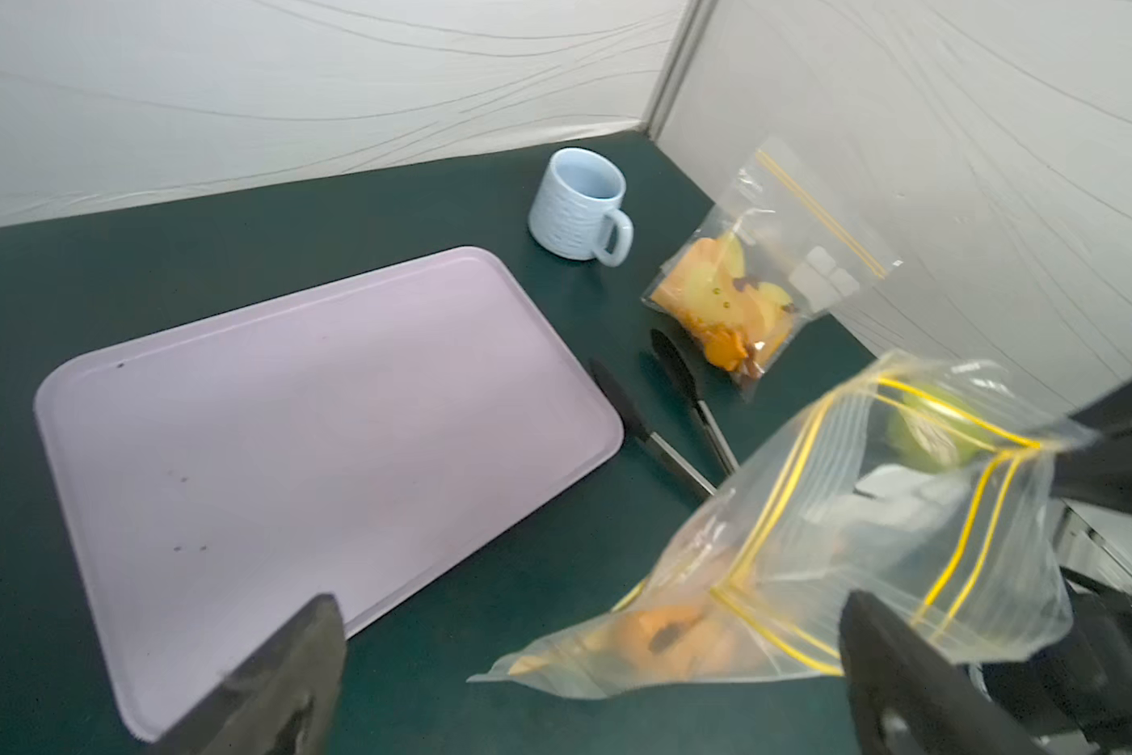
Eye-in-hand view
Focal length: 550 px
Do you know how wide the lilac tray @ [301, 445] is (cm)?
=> 27.0cm
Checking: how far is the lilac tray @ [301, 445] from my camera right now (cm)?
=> 41.6cm
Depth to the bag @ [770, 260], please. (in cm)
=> 59.6cm
